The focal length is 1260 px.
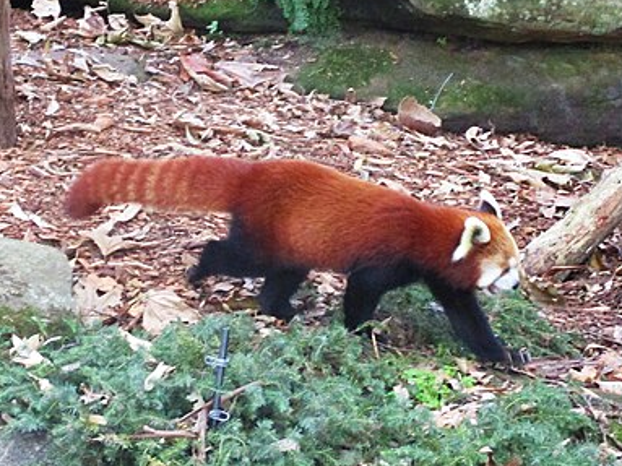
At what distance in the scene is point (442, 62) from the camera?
23.7 ft

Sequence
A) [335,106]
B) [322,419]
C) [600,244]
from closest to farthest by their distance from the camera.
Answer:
1. [322,419]
2. [600,244]
3. [335,106]

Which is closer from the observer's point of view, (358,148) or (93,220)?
(93,220)

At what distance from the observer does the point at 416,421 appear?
379cm

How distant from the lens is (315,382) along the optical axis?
393 cm

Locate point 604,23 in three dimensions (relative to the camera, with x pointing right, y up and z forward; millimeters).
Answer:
(1645, 1176, 7116)

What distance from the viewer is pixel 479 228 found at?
14.2 feet

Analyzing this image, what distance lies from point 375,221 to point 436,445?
0.90m

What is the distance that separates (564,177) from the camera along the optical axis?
6567mm

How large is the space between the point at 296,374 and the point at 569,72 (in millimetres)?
3847

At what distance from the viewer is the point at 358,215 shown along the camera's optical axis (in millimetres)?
4342

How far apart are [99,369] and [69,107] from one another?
2.72 metres

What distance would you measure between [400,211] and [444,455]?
1.01 metres

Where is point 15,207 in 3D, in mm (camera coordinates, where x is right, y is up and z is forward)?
(-1193, 103, 5034)

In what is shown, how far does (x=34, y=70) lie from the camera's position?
6646 millimetres

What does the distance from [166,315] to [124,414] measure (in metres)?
0.80

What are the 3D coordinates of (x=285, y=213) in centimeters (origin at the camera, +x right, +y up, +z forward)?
(-9, 7, 434)

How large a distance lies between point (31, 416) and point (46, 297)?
0.66 metres

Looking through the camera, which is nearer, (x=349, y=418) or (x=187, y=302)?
(x=349, y=418)

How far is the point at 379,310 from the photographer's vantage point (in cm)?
477

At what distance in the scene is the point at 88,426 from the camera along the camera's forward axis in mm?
3557

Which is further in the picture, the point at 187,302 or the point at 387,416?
the point at 187,302

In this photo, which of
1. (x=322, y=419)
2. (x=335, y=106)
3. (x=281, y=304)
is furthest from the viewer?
(x=335, y=106)
